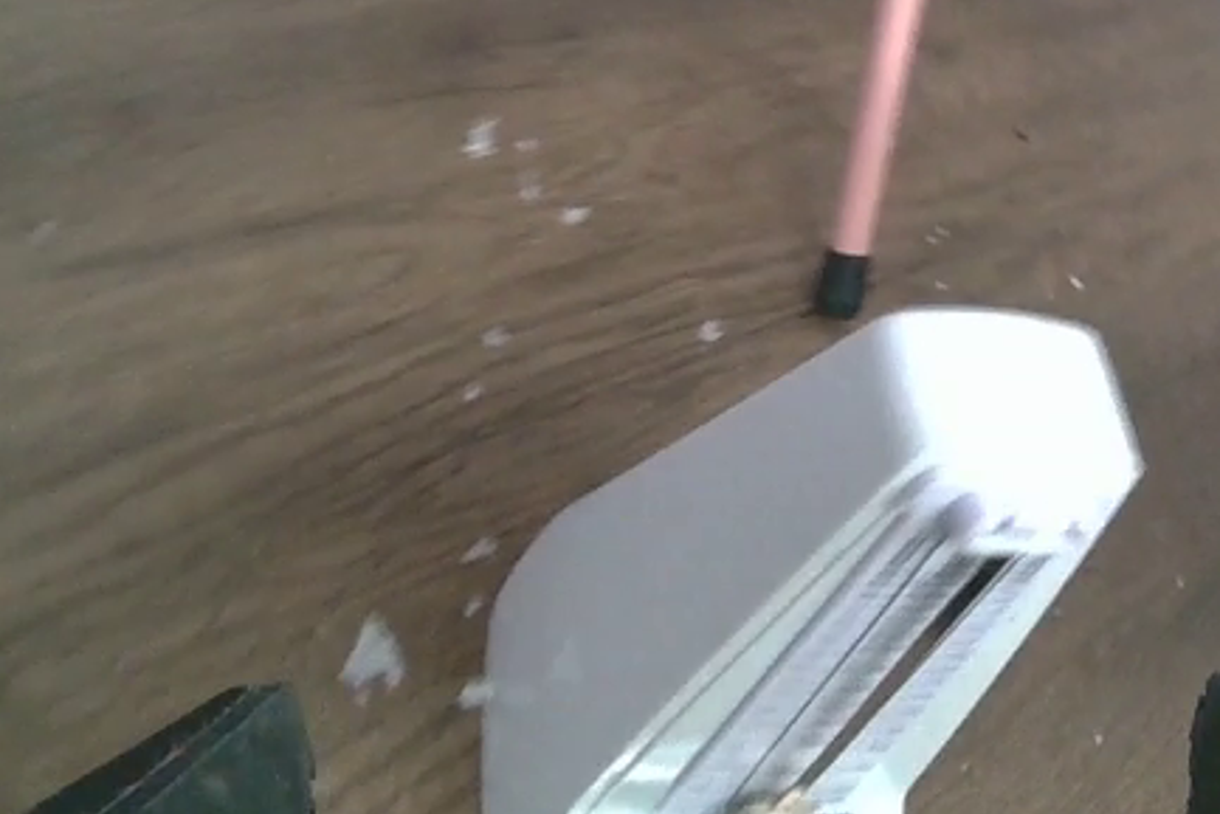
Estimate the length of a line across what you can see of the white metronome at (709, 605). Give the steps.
True span ≈ 10.1 cm
Edge pixels: (558, 516), (941, 743)
Span in pixels = √((941 - 558)² + (743 - 516)²) = 445 px
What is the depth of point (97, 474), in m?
0.30
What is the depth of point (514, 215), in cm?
39.8
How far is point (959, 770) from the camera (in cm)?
33.7
